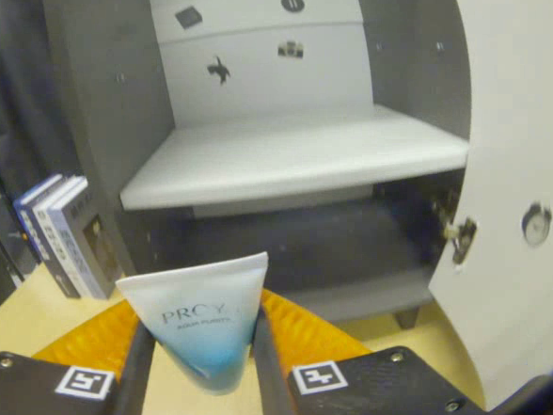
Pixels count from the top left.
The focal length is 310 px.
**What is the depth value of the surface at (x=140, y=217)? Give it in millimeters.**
It's roughly 279 mm from the lens.

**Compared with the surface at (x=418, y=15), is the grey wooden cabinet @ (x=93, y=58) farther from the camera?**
No

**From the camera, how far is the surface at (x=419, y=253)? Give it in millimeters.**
Maybe 390 mm.

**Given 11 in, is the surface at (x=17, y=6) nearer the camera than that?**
No

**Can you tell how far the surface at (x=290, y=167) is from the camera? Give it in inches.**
I'd estimate 10.1 in.

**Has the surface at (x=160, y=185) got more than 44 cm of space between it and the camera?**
No

